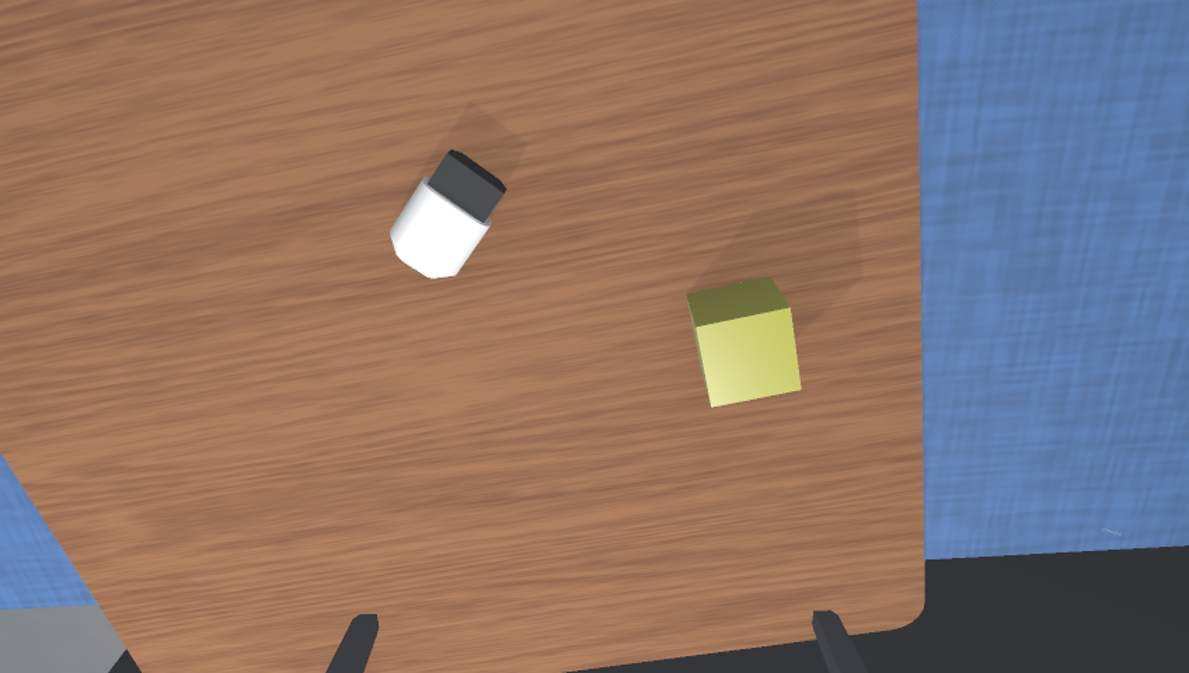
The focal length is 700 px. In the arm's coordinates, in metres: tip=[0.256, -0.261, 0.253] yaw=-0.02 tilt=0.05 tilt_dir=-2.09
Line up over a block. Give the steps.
Block: at (745, 341)
Spot straight below the gripper: (602, 306)
Offset right in the image: about 0.051 m
Offset up in the image: about 0.000 m
Image right, in the arm's axes = (cos(yaw), sin(yaw)) = (cos(-0.02), sin(-0.02)) = (1.000, -0.020)
Image up, in the arm's axes = (-sin(yaw), cos(yaw)) = (0.020, 1.000)
Move = offset right * image right + offset up * image up = 0.051 * (1.000, -0.020) + 0.000 * (0.020, 1.000) = (0.051, -0.001) m
Target = tip + move = (0.256, -0.261) + (0.051, -0.001) = (0.307, -0.262) m
Distance to move = sqrt(0.051^2 + (-0.001)^2) = 0.051 m
Lined up to begin with (within 0.02 m)? 0.051 >= 0.02, so no
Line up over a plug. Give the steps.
Plug: at (446, 216)
Spot straight below the gripper: (602, 306)
Offset right in the image: about -0.055 m
Offset up in the image: about 0.041 m
Image right, in the arm's axes = (cos(yaw), sin(yaw)) = (cos(-0.02), sin(-0.02)) = (1.000, -0.020)
Image up, in the arm's axes = (-sin(yaw), cos(yaw)) = (0.020, 1.000)
Move = offset right * image right + offset up * image up = -0.055 * (1.000, -0.020) + 0.041 * (0.020, 1.000) = (-0.054, 0.042) m
Target = tip + move = (0.256, -0.261) + (-0.054, 0.042) = (0.202, -0.219) m
Distance to move = sqrt((-0.054)^2 + 0.042^2) = 0.068 m
Lined up to begin with (within 0.02 m)? 0.068 >= 0.02, so no
